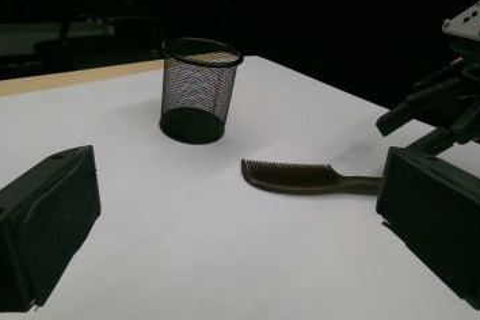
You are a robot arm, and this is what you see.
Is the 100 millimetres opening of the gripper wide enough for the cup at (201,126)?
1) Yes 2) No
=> 1) Yes
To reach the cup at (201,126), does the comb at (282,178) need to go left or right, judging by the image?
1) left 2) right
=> 1) left
